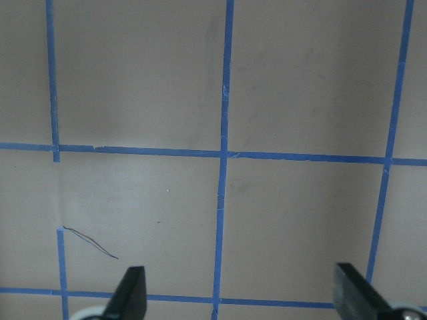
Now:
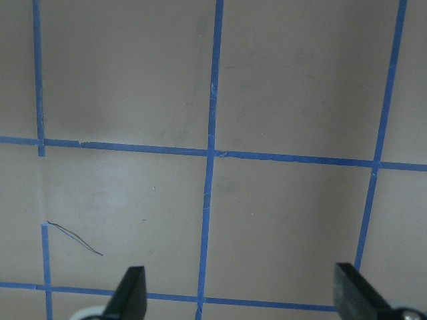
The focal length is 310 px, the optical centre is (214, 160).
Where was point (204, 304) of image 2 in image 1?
[220, 305]
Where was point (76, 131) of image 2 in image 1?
[90, 136]
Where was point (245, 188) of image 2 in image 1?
[258, 188]
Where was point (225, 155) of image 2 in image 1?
[238, 155]
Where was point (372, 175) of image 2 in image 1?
[384, 171]
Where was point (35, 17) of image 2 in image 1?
[49, 25]
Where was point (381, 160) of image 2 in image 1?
[393, 156]
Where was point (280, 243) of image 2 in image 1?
[294, 242]
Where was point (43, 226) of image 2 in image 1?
[58, 231]
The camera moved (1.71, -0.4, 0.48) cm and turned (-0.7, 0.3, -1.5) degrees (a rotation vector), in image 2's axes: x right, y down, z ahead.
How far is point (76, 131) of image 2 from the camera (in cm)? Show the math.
Same point in image 1: (90, 136)
Lens distortion: small
Corrected for the turn = (90, 136) rotated by (0.7, -0.3, 1.5) degrees = (89, 129)
Parallax in x = 89 - 76 = 13 px
Pixels from centre = 89 - 214 = -125 px
Depth = (focal length · move right - pixels from centre · move ahead) / parallax = (310 · 1.71 - (-125) · 0.48) / 13 = (530.1 - (-60)) / 13 = 590.1 / 13 = 45.4 cm
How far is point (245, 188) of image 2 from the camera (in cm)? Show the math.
Same point in image 1: (258, 188)
Lens distortion: small
Corrected for the turn = (258, 188) rotated by (0.7, -0.3, 1.5) degrees = (256, 185)
Parallax in x = 256 - 245 = 11 px
Pixels from centre = 256 - 214 = 42 px
Depth = (focal length · move right - pixels from centre · move ahead) / parallax = (310 · 1.71 - 42 · 0.48) / 11 = (530.1 - 20.16) / 11 = 509.94 / 11 = 46.4 cm
